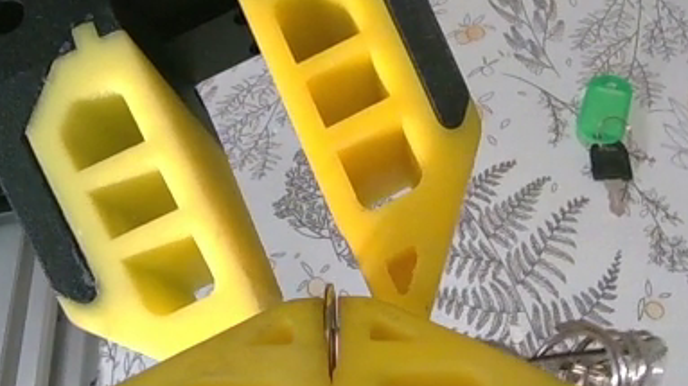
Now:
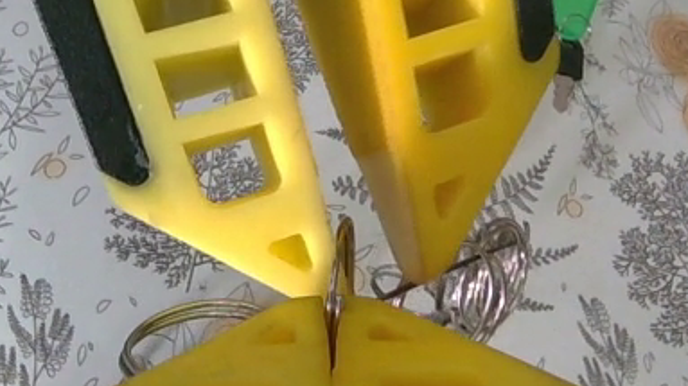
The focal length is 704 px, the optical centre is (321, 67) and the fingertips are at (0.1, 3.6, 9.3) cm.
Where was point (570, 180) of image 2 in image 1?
[644, 282]
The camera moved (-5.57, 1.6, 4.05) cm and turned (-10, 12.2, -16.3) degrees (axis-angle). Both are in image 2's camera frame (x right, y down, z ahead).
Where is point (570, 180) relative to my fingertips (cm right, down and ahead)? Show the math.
Same point in image 1: (644, 282)
Lens distortion: small
Without the rotation = (644, 282) rotated by (10, -12.2, 16.3) degrees = (420, 198)
Shift in x = 420 - 570 = -150 px
Pixels from centre = 420 - 321 = 99 px
Depth = (focal length * move right - pixels from centre * move ahead) / shift = (704 * (-5.57) - 99 * 4.05) / (-150) = (-3921.28 - 400.95) / (-150) = -4322.23 / (-150) = 28.8 cm
Right of the camera = (x - centre x) * depth / focal length = (570 - 321) * 28.8 / 704 = 10.2 cm
Down from the camera = (y - centre y) * depth / focal length = (180 - 67) * 28.8 / 704 = 4.6 cm
From the fingertips = (right, down, depth) - fingertips = (10.2, 4.6, 28.8) - (0.1, 3.6, 9.3) = (10.1, 1.0, 19.5) cm
If I closed now, would that point be between the fingertips? no
